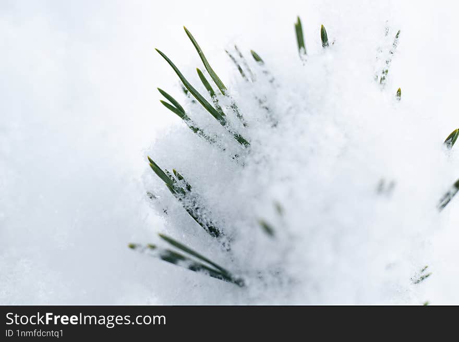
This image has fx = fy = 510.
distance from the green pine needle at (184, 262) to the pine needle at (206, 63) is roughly 49 mm
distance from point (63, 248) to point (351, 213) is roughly 88 mm
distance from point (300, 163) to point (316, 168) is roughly 4 mm
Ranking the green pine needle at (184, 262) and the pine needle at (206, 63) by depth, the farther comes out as the pine needle.
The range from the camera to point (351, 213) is 91 mm.
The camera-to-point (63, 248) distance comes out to 145 mm.
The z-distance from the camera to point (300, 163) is 100 mm.
